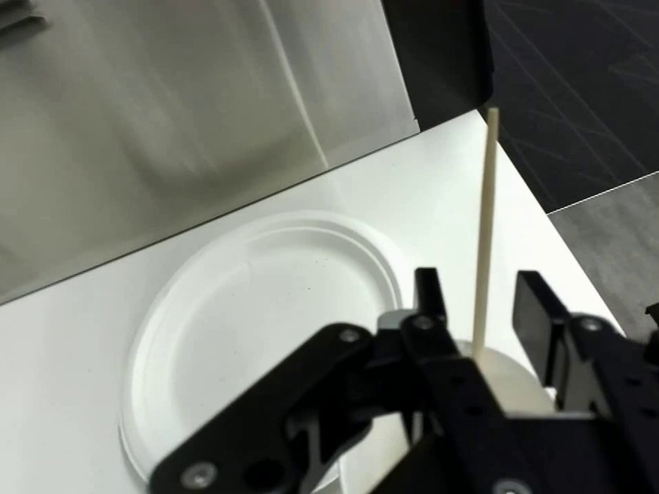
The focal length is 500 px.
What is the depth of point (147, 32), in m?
0.333
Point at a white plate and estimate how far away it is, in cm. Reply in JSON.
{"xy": [301, 272], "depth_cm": 40.0}
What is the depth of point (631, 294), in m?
1.221
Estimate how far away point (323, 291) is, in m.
0.384
